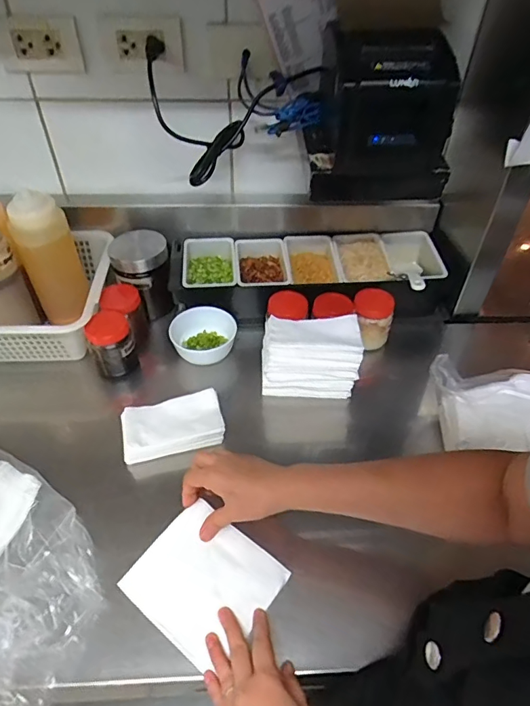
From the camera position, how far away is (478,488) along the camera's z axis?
416 mm

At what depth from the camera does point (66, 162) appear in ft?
2.598

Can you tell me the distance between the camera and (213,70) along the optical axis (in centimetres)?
69.7

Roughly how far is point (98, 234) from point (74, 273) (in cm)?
15.6

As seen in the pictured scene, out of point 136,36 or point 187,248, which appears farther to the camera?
point 187,248

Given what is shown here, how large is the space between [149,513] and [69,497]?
0.326 ft

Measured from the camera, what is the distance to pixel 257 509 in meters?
0.502

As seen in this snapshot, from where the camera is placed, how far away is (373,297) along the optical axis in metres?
0.753

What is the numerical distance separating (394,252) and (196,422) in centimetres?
52.1

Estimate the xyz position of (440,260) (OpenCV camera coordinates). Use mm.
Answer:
(315, -166, 836)

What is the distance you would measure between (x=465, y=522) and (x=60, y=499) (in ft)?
1.484

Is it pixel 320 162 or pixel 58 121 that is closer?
pixel 320 162

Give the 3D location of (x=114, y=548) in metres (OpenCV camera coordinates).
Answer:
(-0.174, 0.226, 0.538)

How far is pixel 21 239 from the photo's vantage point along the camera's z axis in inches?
26.46

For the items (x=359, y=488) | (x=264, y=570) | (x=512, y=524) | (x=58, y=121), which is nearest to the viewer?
(x=512, y=524)

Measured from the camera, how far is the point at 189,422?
64.0cm

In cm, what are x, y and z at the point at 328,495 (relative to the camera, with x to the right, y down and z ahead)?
(6.5, 14.6, 47.5)

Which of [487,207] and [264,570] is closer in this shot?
[264,570]

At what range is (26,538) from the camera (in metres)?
0.505

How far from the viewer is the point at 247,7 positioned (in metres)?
0.635

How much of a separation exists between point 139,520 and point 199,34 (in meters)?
0.669

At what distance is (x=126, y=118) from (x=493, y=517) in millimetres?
726

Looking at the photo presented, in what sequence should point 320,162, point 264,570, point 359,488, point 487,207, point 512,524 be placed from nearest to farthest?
1. point 512,524
2. point 359,488
3. point 264,570
4. point 320,162
5. point 487,207
